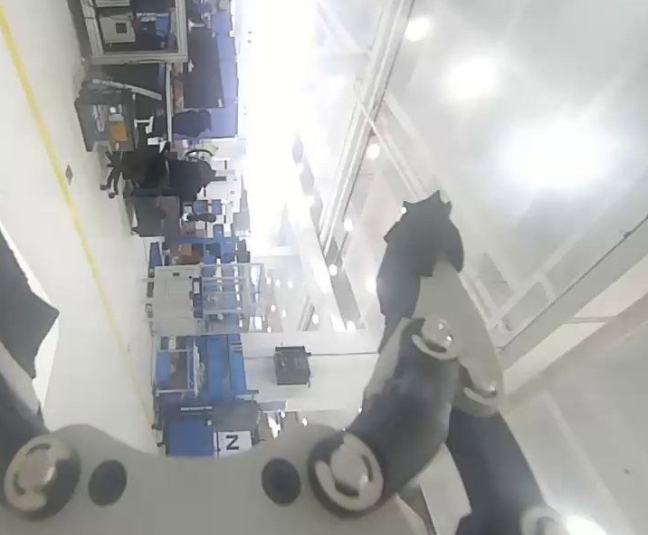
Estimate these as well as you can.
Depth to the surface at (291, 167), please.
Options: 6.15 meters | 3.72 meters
6.15 meters

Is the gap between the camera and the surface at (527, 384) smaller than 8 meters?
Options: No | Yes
Yes

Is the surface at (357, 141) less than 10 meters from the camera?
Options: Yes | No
Yes

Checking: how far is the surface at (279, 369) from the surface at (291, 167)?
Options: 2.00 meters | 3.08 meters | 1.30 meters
3.08 meters

